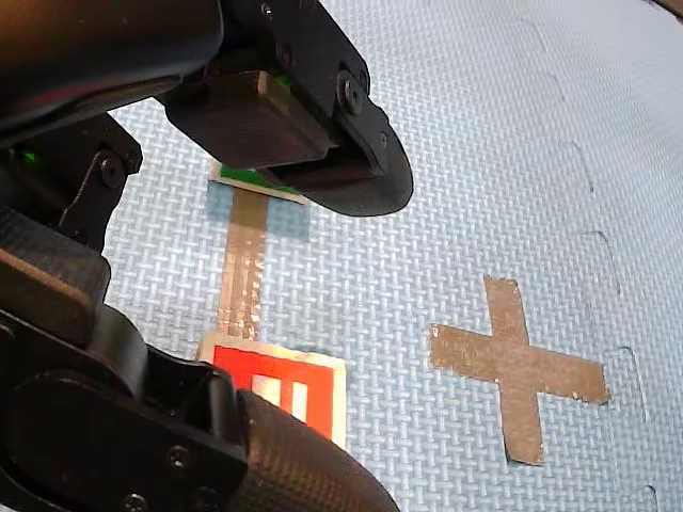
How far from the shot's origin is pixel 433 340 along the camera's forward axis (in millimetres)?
216

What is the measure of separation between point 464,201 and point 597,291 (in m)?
0.062

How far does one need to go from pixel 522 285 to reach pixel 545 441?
0.195 feet

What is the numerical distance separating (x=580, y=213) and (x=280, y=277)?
5.60 inches

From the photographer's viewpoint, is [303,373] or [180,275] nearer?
[303,373]

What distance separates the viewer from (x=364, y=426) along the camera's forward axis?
0.192 meters

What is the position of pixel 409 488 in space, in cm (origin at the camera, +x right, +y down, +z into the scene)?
(2.9, 5.3, 18.5)

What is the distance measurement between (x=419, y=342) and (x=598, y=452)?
7.1 centimetres

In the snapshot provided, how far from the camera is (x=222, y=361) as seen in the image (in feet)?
0.499

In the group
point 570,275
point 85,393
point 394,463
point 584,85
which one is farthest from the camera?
point 584,85

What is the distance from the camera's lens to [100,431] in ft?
0.268

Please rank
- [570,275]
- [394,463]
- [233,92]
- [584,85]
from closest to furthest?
1. [233,92]
2. [394,463]
3. [570,275]
4. [584,85]

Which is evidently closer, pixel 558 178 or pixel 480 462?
pixel 480 462

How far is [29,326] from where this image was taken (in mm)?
79

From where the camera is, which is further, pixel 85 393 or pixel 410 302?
pixel 410 302

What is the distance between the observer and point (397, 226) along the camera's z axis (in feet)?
0.786

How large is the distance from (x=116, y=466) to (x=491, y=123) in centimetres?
25.5

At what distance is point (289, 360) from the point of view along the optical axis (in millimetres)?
157

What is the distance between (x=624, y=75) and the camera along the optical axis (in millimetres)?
385

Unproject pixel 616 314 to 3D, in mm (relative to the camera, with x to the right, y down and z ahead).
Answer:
(119, 10, 250)

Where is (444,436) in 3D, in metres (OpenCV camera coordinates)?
(0.040, 0.042, 0.198)

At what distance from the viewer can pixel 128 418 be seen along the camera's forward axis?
0.082m
